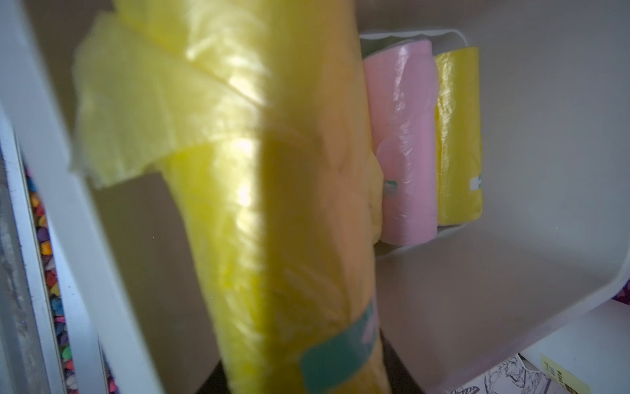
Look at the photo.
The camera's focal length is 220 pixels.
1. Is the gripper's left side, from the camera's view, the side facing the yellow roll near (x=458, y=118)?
no
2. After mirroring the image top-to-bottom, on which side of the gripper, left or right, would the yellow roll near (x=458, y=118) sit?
right
